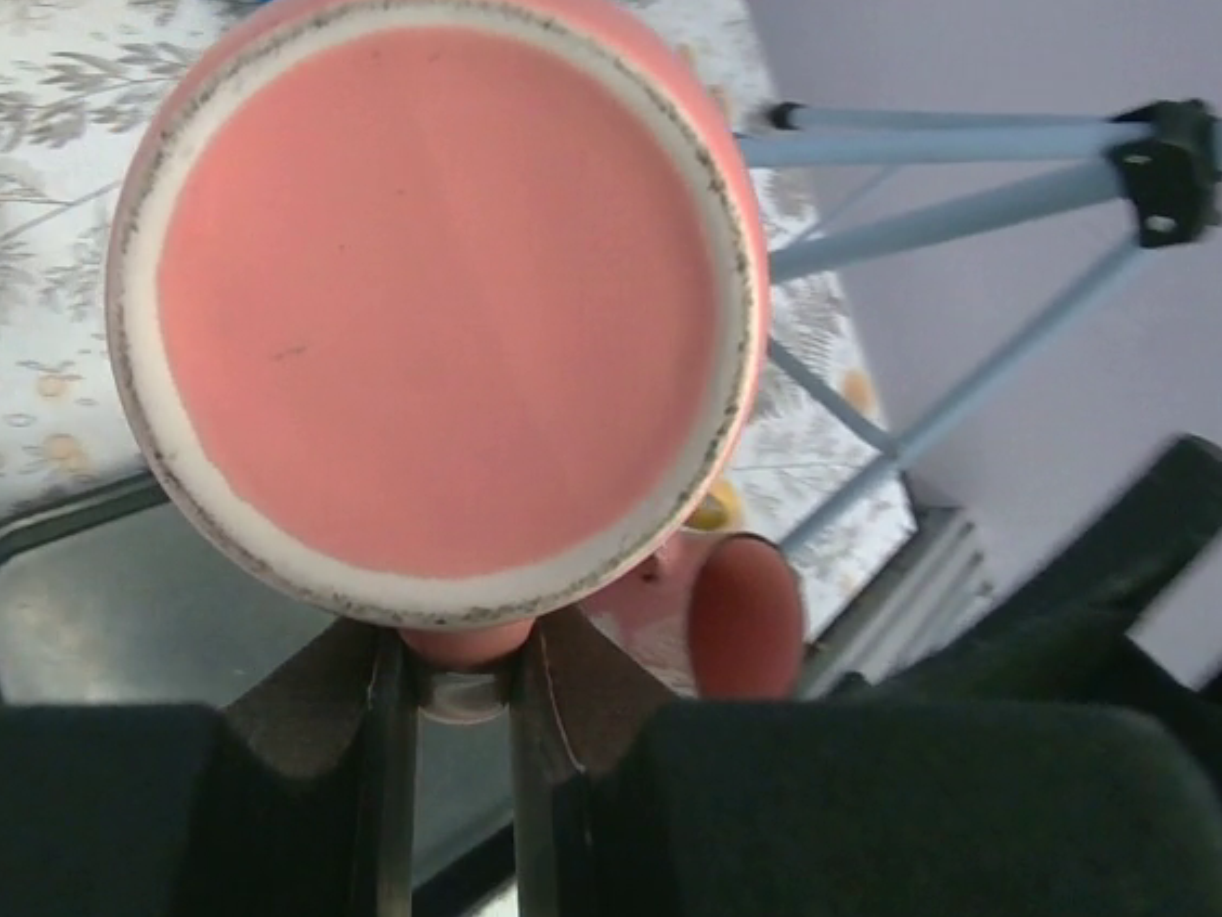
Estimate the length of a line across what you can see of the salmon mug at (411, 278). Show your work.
Actual size ~ 5.7 cm
Edge pixels: (133, 160), (741, 419)
Size in the image = sqrt((741 - 133)**2 + (419 - 160)**2) = 661 px
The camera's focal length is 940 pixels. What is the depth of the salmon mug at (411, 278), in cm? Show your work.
Depth = focal length * actual size / size in the image = 940 * 5.7 / 661 = 8.1 cm
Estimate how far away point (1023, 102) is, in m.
0.625
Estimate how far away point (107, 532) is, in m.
0.367
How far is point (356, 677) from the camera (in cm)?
8.9
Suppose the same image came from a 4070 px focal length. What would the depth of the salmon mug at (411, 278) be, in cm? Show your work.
Depth = focal length * actual size / size in the image = 4070 * 5.7 / 661 = 35.1 cm
